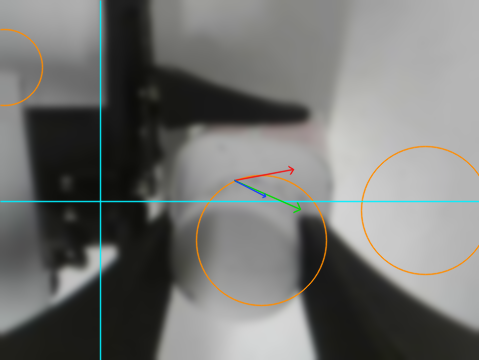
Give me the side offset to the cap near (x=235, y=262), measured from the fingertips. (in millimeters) left by 1
